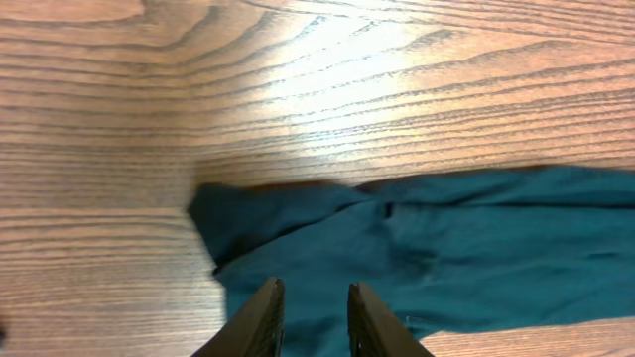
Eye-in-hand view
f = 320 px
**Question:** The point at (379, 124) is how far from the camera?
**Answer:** 21.8 cm

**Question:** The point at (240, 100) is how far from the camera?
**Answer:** 19.8 cm

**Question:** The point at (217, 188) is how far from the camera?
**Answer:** 21.0 cm

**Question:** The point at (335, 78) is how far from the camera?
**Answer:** 20.4 cm

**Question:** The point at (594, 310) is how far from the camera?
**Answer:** 30.6 cm

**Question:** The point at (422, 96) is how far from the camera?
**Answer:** 21.8 cm

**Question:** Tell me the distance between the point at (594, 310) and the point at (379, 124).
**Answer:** 29.1 cm

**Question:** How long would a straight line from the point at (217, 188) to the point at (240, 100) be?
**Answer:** 5.9 cm

